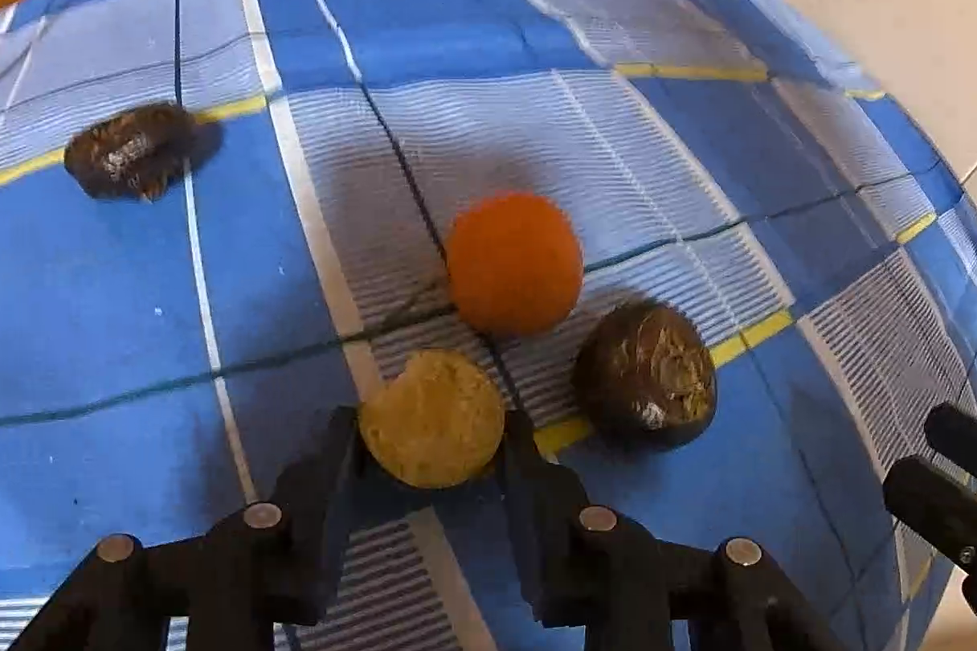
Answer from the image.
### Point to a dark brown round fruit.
<646, 377>

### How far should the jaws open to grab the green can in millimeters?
not in view

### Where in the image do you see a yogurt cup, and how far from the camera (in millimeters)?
not in the image

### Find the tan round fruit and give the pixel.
<433, 419>

